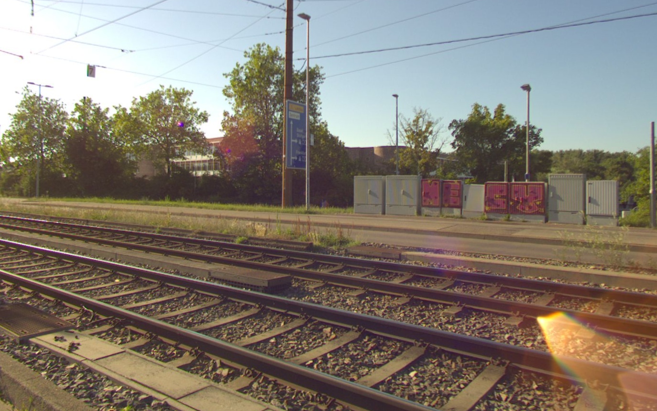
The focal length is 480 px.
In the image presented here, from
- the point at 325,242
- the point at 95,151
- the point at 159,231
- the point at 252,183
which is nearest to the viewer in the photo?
the point at 325,242

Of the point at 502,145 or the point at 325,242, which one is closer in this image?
the point at 325,242

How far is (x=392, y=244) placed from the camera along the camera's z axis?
481 inches

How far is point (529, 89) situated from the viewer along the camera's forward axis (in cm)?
1763

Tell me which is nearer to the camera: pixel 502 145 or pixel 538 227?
pixel 538 227

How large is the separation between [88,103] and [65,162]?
726 cm

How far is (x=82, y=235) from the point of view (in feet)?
44.7

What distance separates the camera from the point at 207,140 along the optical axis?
2019 inches

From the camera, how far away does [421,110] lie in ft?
163

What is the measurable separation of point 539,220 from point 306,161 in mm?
12148

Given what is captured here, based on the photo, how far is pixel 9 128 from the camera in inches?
2246

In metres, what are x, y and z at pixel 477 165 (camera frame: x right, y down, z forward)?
(10.55, -2.82, 35.46)

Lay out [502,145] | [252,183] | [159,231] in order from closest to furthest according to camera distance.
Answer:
[159,231], [502,145], [252,183]

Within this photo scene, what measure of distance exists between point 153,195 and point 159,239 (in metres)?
37.9

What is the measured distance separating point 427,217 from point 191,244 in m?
10.7

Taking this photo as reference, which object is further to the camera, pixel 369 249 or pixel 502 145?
pixel 502 145

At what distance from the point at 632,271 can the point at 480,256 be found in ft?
7.86

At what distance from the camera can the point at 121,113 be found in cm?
4408

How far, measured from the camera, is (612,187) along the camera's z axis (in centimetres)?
1601

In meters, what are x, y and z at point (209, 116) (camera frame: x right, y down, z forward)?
(-12.83, -9.25, 49.94)

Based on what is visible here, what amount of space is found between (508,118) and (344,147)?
24.4 m

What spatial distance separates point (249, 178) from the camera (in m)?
42.4

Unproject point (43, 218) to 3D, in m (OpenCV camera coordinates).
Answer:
(-11.46, 0.53, 18.16)
